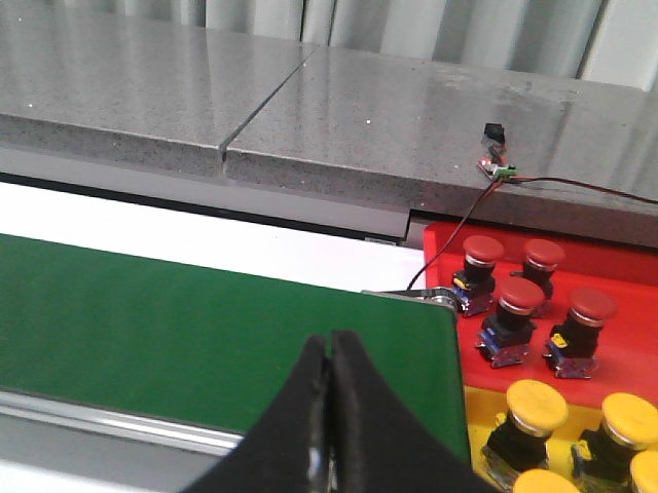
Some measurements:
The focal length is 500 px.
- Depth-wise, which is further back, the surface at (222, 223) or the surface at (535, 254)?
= surface at (222, 223)
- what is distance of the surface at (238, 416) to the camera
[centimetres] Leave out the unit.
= 29.9
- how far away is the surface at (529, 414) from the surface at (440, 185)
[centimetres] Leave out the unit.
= 29.2
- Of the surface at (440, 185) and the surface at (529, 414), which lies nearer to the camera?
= surface at (529, 414)
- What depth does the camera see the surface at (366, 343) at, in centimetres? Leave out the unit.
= 36.0
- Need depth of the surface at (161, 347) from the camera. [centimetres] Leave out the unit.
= 34.0
